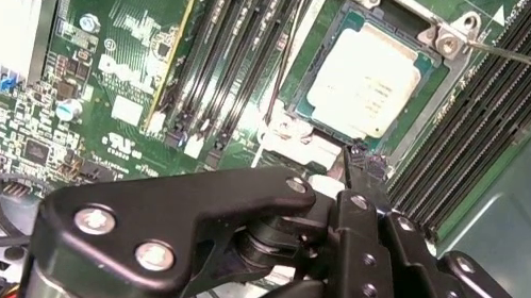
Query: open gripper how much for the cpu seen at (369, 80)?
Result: The cpu seen at (369, 80): about 1.7 inches.
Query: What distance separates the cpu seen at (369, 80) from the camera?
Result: I'd say 7.6 inches.
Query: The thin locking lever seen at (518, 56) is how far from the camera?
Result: It's roughly 5.9 inches from the lens.
